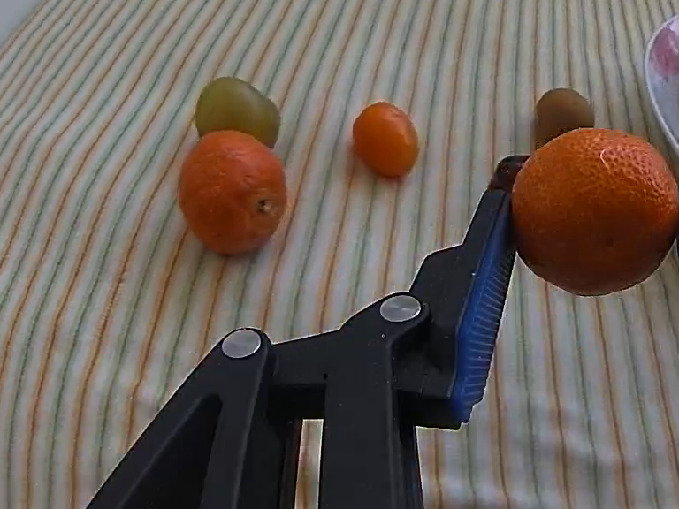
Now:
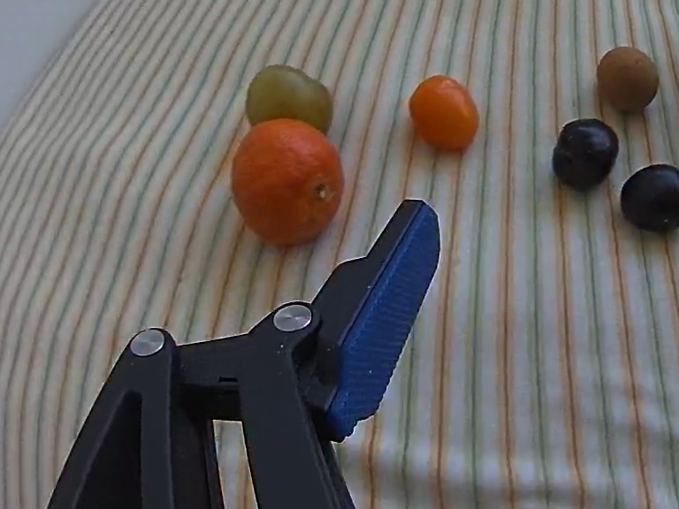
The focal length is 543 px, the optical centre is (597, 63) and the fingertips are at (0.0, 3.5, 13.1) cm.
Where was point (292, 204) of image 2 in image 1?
[237, 215]
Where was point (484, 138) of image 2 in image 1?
[422, 166]
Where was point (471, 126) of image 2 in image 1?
[412, 154]
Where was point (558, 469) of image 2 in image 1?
[485, 487]
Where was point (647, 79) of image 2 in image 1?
[583, 119]
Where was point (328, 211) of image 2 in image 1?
[270, 225]
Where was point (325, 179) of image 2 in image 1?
[270, 194]
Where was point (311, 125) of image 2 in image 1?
[259, 140]
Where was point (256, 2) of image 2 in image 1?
[212, 9]
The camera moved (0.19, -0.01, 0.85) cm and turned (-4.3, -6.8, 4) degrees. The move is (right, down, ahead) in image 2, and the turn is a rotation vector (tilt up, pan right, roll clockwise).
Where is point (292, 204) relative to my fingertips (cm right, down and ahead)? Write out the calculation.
Same point in image 1: (237, 215)
Lens distortion: too large to triangulate
Estimated depth: about 13.4 cm
Right of the camera: about -8.7 cm
Down from the camera: about 4.0 cm
Offset = (right, down, depth) - fingertips = (-8.7, 4.0, 13.4) - (0.0, 3.5, 13.1) = (-8.7, 0.5, 0.3) cm
Between the fingers? no
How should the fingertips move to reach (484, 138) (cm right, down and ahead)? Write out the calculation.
Same point in image 1: (422, 166)
Lens distortion: too large to triangulate
Estimated depth: about 20.1 cm
Right of the camera = (x - centre x) * depth / focal length = (484 - 597) * 20.1 / 543 = -4.2 cm
Down from the camera = (y - centre y) * depth / focal length = (138 - 63) * 20.1 / 543 = 2.8 cm
Offset = (right, down, depth) - fingertips = (-4.2, 2.8, 20.1) - (0.0, 3.5, 13.1) = (-4.2, -0.7, 7.0) cm
Between the fingers? no
